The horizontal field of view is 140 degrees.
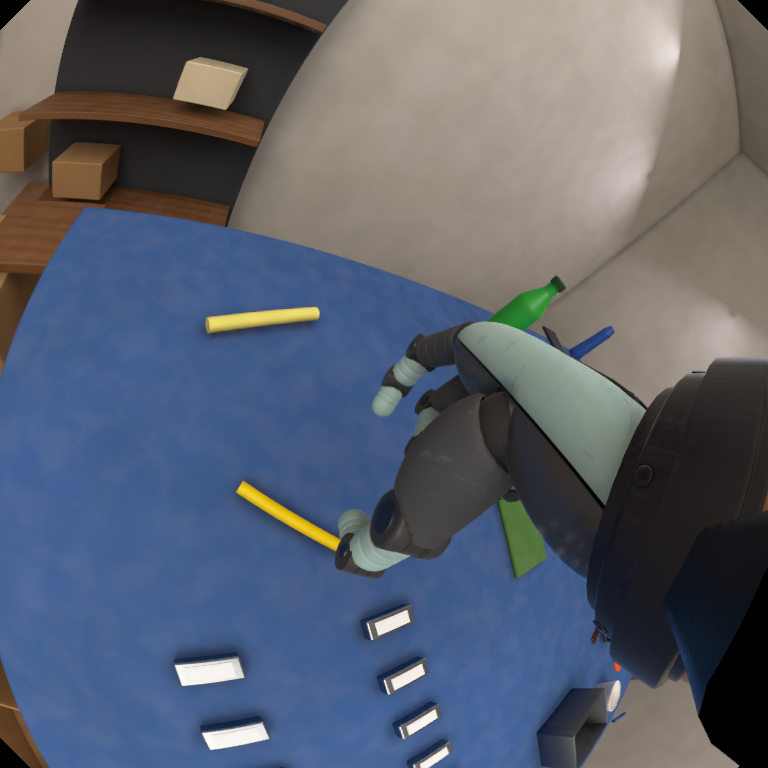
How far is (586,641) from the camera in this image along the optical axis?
49.2 centimetres

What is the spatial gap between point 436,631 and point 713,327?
9.041 feet

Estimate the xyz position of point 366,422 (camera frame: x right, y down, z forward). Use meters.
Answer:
(-0.026, 0.057, 0.463)

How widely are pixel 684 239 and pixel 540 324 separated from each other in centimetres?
166.0

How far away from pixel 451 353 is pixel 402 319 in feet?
1.729

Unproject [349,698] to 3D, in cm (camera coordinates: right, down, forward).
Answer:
(-4.1, 37.1, 23.6)

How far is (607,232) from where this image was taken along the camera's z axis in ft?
6.012

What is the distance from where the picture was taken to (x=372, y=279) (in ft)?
2.158

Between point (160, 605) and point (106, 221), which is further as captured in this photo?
point (106, 221)

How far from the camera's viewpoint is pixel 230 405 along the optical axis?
353mm

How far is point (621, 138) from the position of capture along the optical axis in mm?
1070

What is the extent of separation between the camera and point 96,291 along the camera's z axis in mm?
290

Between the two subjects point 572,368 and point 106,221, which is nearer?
point 572,368

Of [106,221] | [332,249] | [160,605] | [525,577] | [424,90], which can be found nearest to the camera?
[160,605]

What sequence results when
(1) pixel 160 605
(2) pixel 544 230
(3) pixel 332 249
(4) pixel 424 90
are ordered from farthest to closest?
(2) pixel 544 230 > (3) pixel 332 249 > (4) pixel 424 90 > (1) pixel 160 605

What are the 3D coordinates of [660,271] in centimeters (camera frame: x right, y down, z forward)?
(227.6, -92.6, 176.1)

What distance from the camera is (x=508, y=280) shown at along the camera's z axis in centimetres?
221.7

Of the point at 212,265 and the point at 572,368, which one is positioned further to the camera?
the point at 212,265

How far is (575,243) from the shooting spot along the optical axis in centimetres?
192.2

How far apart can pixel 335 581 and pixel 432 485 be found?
0.323m

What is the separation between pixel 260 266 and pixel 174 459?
0.352 m

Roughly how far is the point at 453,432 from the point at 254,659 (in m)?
0.344

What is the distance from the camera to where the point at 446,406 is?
0.506 feet
